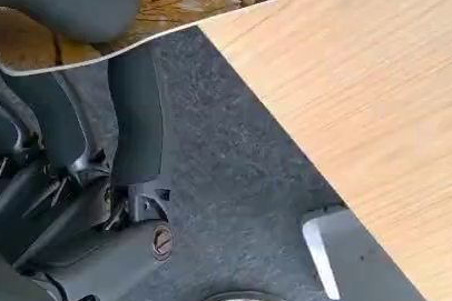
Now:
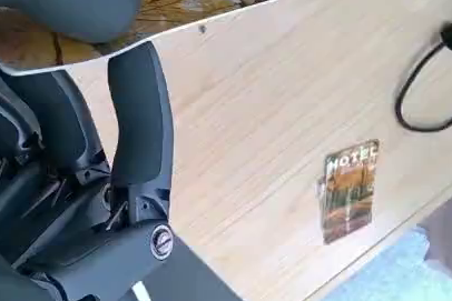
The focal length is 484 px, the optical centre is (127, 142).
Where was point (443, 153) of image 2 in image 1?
out of view
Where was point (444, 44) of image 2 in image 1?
out of view
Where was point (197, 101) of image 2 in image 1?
out of view
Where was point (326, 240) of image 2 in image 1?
out of view
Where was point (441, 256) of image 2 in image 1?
out of view
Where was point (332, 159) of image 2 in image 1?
out of view
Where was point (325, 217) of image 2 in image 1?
out of view
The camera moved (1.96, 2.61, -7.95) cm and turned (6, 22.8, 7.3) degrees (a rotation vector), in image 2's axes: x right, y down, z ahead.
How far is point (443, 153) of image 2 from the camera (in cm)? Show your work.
Match in image 1: out of view, so can't triangulate
Depth by eye ≈ 46.4 cm
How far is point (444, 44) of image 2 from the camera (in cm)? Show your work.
Match in image 1: out of view, so can't triangulate
Depth by eye ≈ 39.0 cm
